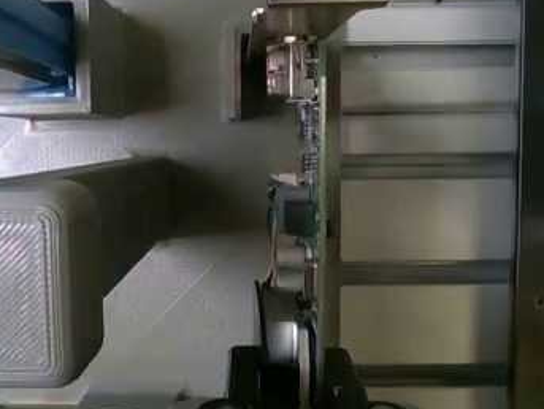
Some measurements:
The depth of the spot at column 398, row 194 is 234 mm.
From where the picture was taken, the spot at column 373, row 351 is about 239 mm away.
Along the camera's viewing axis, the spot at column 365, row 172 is 233 mm out.
